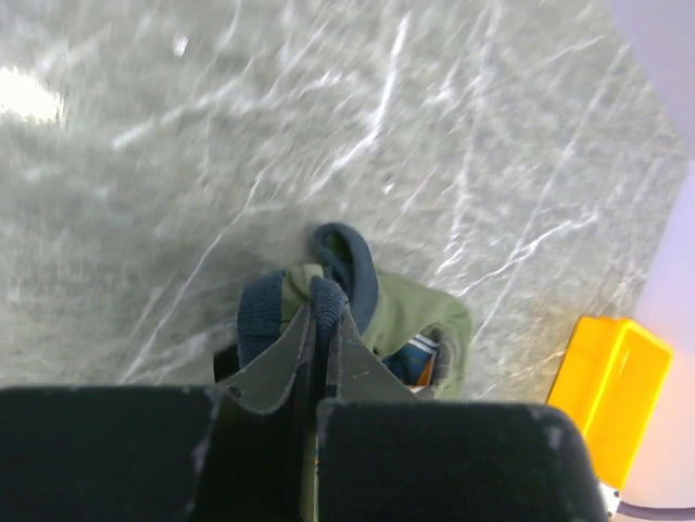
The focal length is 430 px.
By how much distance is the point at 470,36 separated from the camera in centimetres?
35.9

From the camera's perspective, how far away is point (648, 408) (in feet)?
2.221

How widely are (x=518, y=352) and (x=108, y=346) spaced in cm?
44.8

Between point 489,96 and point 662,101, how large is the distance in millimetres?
387

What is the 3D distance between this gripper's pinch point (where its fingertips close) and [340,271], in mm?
138

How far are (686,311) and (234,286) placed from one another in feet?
2.443

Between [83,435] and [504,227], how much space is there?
0.458 m

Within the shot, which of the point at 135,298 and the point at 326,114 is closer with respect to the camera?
the point at 135,298

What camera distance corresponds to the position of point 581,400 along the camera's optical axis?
1.813 feet

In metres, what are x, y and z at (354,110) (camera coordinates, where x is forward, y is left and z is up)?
(0.310, -0.006, 0.112)

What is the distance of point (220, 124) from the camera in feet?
0.847

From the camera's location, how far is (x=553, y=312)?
54.7cm

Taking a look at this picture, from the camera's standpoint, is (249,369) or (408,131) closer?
(249,369)

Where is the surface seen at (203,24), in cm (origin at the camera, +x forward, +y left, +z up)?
(24.0, 8.1, 13.6)

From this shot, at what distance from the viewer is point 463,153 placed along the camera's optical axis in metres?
0.386

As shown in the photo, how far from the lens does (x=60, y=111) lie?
8.33 inches

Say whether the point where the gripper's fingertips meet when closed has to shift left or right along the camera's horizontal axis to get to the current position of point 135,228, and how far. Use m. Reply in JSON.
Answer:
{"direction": "left", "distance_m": 0.115}

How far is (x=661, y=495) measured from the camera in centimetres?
65.3

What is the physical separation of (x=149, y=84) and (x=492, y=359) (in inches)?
17.00

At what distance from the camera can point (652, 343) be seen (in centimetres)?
61.7

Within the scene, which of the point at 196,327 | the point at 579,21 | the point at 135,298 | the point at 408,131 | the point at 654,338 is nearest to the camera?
the point at 135,298

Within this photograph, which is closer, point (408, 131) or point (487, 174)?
point (408, 131)

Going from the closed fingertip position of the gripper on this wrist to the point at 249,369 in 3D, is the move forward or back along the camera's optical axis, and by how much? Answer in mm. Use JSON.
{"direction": "back", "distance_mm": 60}

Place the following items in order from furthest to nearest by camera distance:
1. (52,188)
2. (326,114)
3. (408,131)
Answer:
(408,131) > (326,114) > (52,188)

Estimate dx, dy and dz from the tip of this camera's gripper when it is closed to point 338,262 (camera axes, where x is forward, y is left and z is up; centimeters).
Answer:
(14.3, -0.1, 1.8)

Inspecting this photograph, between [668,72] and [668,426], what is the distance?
0.528m

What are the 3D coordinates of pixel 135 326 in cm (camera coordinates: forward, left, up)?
(25.5, 12.7, -3.8)
